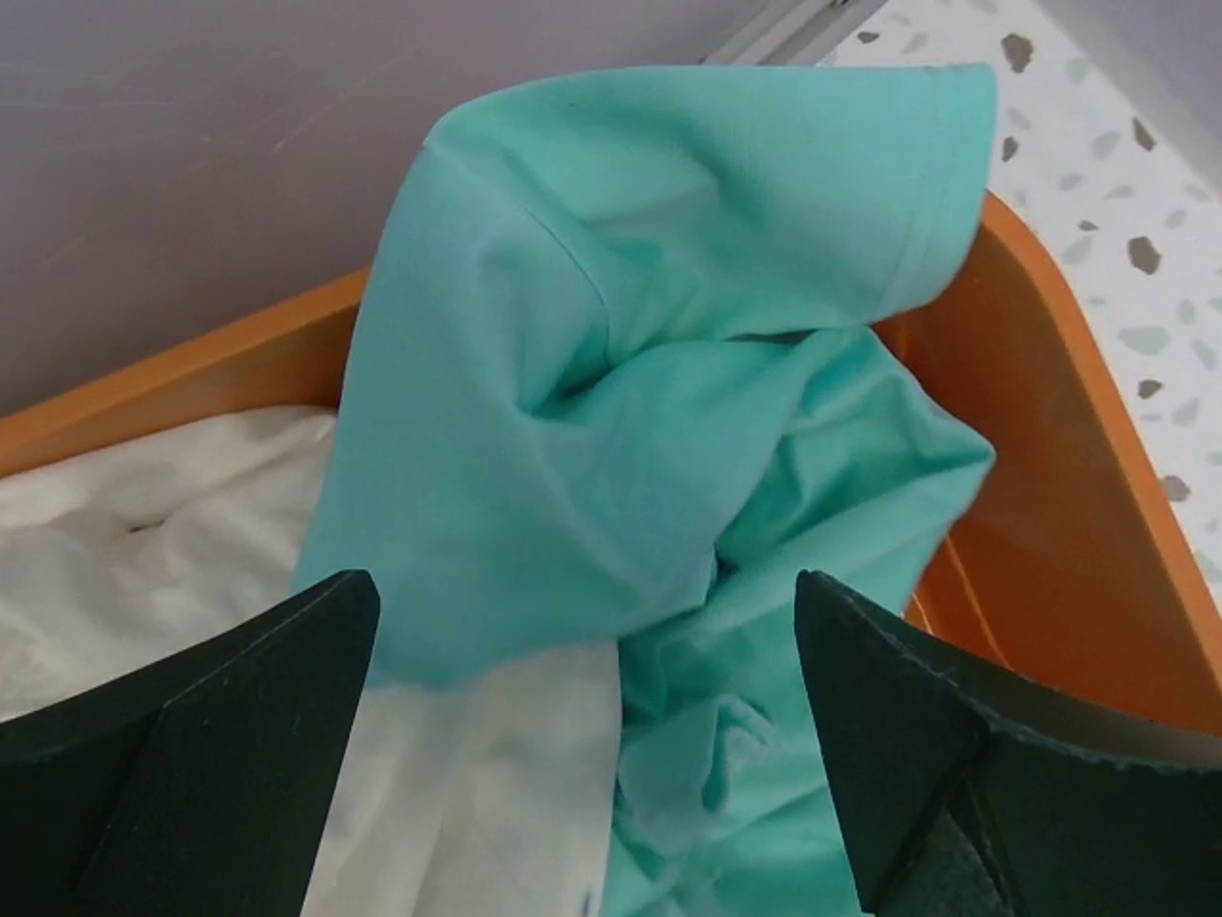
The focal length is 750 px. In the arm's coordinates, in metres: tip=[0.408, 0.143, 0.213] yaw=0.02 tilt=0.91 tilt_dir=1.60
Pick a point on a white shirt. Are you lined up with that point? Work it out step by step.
White shirt: at (172, 535)
Spot straight below the gripper: (586, 577)
Offset right in the picture: about -0.101 m
Offset up in the picture: about 0.008 m
Picture right, in the arm's axes = (cos(yaw), sin(yaw)) = (cos(0.02), sin(0.02)) = (1.000, 0.020)
Picture up, in the arm's axes = (-sin(yaw), cos(yaw)) = (-0.020, 1.000)
Move = offset right * picture right + offset up * picture up = -0.101 * (1.000, 0.020) + 0.008 * (-0.020, 1.000) = (-0.101, 0.006) m
Goal = tip + move = (0.408, 0.143) + (-0.101, 0.006) = (0.307, 0.149) m
Length of the move = sqrt((-0.101)^2 + 0.006^2) = 0.101 m
Lined up (within 0.02 m)? 0.101 >= 0.02, so no
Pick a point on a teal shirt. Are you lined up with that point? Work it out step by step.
Teal shirt: at (631, 402)
Spot straight below the gripper: (586, 577)
Offset right in the picture: about 0.010 m
Offset up in the picture: about 0.043 m
Picture right, in the arm's axes = (cos(yaw), sin(yaw)) = (cos(0.02), sin(0.02)) = (1.000, 0.020)
Picture up, in the arm's axes = (-sin(yaw), cos(yaw)) = (-0.020, 1.000)
Move = offset right * picture right + offset up * picture up = 0.010 * (1.000, 0.020) + 0.043 * (-0.020, 1.000) = (0.009, 0.043) m
Goal = tip + move = (0.408, 0.143) + (0.009, 0.043) = (0.417, 0.186) m
Length of the move = sqrt(0.009^2 + 0.043^2) = 0.044 m
Lined up (within 0.02 m)? 0.044 >= 0.02, so no
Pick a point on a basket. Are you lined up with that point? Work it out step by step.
Basket: at (1070, 478)
Spot straight below the gripper: (586, 577)
Offset right in the picture: about 0.142 m
Offset up in the picture: about 0.026 m
Picture right, in the arm's axes = (cos(yaw), sin(yaw)) = (cos(0.02), sin(0.02)) = (1.000, 0.020)
Picture up, in the arm's axes = (-sin(yaw), cos(yaw)) = (-0.020, 1.000)
Move = offset right * picture right + offset up * picture up = 0.142 * (1.000, 0.020) + 0.026 * (-0.020, 1.000) = (0.141, 0.029) m
Goal = tip + move = (0.408, 0.143) + (0.141, 0.029) = (0.549, 0.172) m
Length of the move = sqrt(0.141^2 + 0.029^2) = 0.144 m
Lined up (within 0.02 m)? 0.144 >= 0.02, so no
